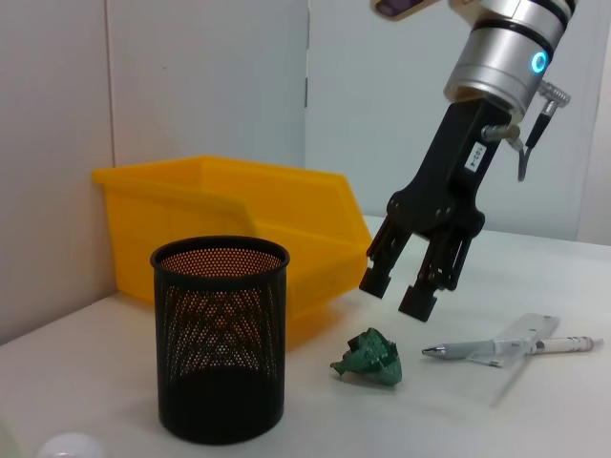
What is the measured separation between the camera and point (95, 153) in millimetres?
527

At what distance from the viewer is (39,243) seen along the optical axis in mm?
487

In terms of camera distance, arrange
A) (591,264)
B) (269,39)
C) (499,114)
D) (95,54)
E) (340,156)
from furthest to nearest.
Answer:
(340,156), (269,39), (591,264), (95,54), (499,114)

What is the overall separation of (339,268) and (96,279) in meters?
0.23

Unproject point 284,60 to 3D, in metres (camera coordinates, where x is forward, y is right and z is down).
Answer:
(0.810, -0.020, -0.237)

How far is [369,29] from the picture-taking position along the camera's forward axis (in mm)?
829

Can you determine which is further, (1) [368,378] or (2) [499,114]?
(1) [368,378]

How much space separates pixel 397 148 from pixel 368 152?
1.72 inches

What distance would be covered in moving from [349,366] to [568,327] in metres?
0.22

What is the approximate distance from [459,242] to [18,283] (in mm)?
346

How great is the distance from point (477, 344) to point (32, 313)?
0.36 m

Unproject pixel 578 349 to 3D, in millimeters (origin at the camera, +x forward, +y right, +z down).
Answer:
(465, 221, 94)

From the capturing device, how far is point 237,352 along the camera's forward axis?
0.33 m

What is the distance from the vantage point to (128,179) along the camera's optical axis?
500 mm

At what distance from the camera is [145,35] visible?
56.2 centimetres

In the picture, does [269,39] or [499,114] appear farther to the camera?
[269,39]

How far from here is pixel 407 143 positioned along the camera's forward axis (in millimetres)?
851

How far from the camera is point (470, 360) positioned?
0.45m

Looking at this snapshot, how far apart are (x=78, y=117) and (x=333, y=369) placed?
30.3cm

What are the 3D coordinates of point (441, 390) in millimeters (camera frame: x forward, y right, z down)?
(404, 99, 110)

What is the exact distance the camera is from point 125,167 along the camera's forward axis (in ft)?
1.79

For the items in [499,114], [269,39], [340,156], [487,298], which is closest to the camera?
[499,114]

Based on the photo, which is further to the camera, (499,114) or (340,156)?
(340,156)
